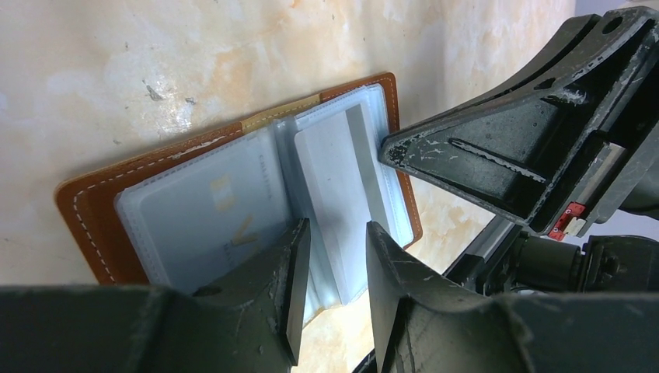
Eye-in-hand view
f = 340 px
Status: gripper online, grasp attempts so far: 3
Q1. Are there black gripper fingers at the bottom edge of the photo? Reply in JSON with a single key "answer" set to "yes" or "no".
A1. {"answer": "yes"}

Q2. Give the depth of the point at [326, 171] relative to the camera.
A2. 15.3 cm from the camera.

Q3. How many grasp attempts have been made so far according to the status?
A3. 3 attempts

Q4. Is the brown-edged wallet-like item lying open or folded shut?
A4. lying open

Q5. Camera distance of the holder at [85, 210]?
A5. That's 9.4 cm.

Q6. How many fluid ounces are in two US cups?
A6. Two US cups hold 16 US fluid ounces.

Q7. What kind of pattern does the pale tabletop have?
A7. mottled, marble-like blotches

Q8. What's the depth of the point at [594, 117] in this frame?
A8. 14.2 cm.

